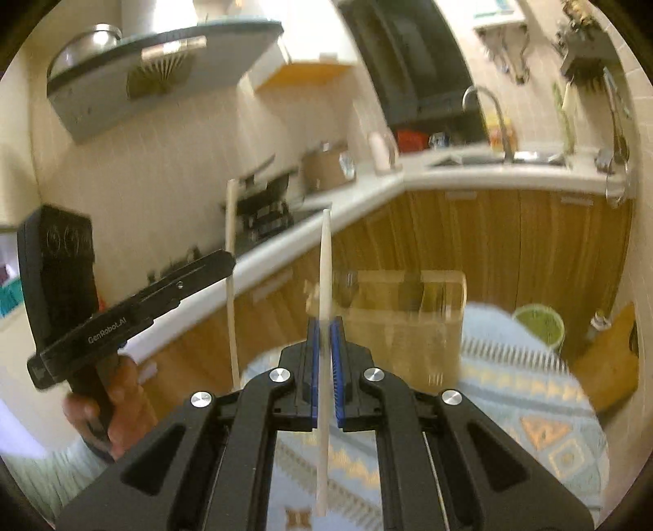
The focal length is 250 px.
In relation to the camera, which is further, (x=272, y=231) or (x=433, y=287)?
(x=272, y=231)

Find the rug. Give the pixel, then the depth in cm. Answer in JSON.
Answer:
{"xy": [523, 392], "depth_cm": 22.4}

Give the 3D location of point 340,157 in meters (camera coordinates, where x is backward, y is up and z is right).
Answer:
(-1.189, 0.556, 0.077)

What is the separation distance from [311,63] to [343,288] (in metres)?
1.21

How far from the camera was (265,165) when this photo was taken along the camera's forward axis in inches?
38.62

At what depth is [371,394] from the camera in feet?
0.24

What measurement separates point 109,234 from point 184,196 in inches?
15.94

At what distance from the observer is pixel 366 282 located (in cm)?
32.8

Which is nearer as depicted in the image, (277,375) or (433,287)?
(277,375)

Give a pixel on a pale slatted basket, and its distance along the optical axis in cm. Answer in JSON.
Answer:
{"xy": [408, 323], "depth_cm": 24.0}

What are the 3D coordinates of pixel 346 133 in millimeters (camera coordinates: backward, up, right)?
(-1488, 878, 140)

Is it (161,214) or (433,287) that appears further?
(161,214)

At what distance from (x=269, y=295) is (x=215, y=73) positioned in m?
1.00

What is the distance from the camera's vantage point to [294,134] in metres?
1.32

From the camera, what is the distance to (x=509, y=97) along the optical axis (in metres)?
0.83

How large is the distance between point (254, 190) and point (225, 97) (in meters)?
0.69

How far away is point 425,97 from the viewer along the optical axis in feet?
4.08

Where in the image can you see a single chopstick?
(325, 266)

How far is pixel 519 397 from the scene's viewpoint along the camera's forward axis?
22.2 cm

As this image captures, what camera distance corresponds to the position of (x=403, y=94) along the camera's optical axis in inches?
52.55
